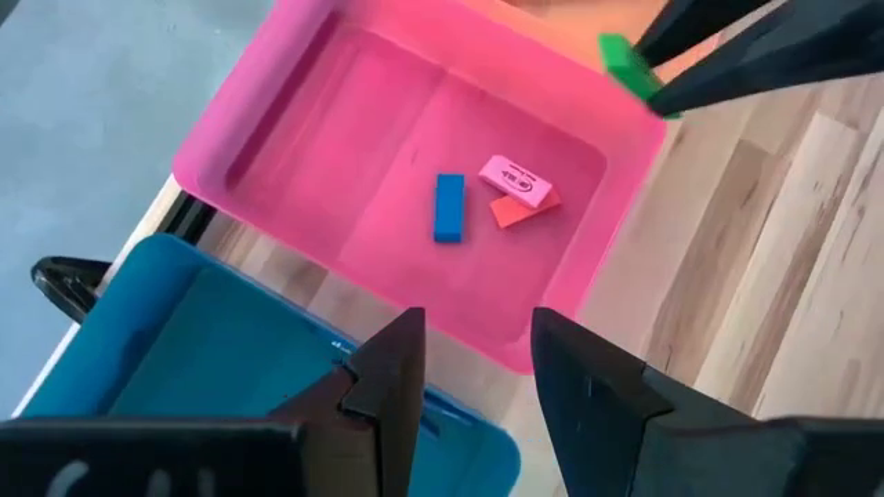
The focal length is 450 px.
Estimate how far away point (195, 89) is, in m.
1.217
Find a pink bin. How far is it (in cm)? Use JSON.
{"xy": [381, 90], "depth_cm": 34.0}
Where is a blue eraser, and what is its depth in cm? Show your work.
Location: (449, 181)
Edge pixels: (448, 242), (451, 175)
Span in the image = √((451 - 448)² + (242 - 175)²) = 67 px
Real span ≈ 4.8 cm
Depth = focal length · real span / span in the image = 450 · 4.8 / 67 = 32.2 cm
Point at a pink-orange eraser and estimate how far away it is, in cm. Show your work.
Location: (520, 184)
Edge pixels: (486, 163), (543, 197)
Span in the image = √((543 - 486)² + (197 - 163)²) = 66 px
Real span ≈ 4.8 cm
Depth = focal length · real span / span in the image = 450 · 4.8 / 66 = 32.7 cm
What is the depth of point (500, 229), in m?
0.327
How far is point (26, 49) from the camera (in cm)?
122.9
